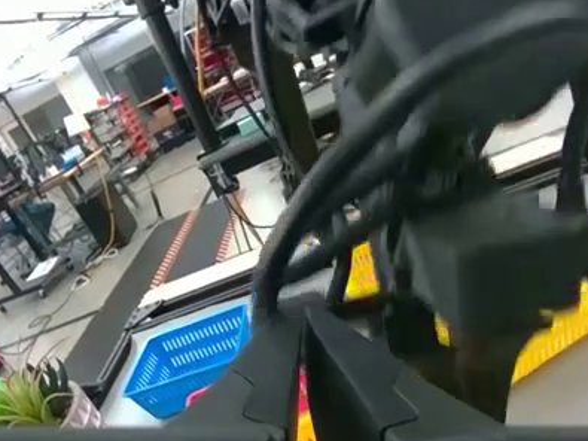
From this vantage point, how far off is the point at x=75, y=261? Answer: 411.9 cm
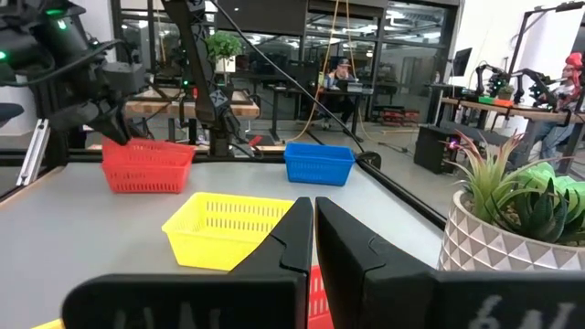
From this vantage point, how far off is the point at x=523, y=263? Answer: 23.5 cm
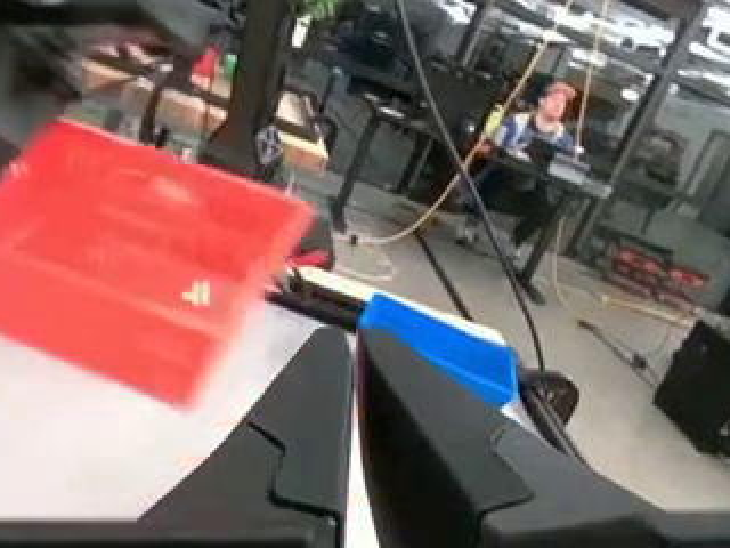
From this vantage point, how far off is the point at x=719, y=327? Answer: 341.8 cm
